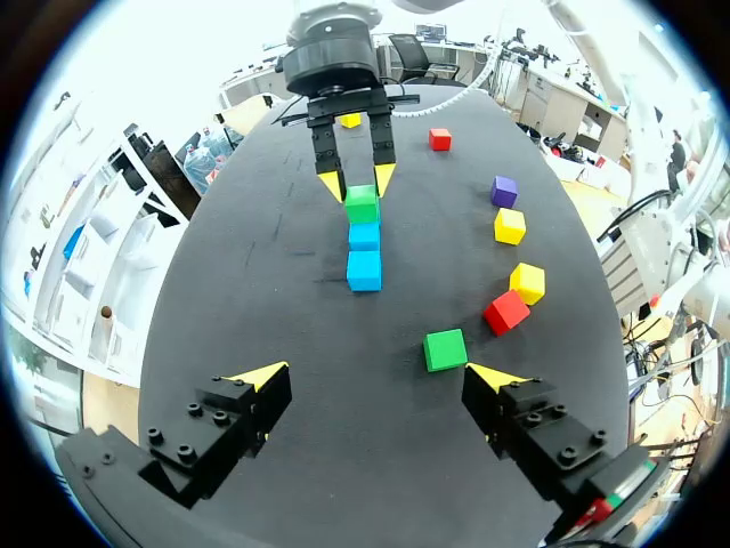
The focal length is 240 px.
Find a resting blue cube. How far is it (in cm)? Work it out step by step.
Location: (363, 263)
Edges: (364, 251), (364, 290)
Size in pixels = 290 - 251 = 39 px
True size: about 3.8 cm
Distance from the camera = focal length * true size / size in pixels = 240 * 3.8 / 39 = 23.4 cm
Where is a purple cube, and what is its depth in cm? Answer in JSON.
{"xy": [505, 187], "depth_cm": 26.5}
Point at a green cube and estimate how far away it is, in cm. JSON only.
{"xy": [445, 347], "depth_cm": 18.6}
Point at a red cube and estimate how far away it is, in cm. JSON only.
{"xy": [508, 311], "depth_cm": 19.3}
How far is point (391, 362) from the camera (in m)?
0.212
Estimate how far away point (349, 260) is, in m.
0.233
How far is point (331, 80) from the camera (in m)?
0.135
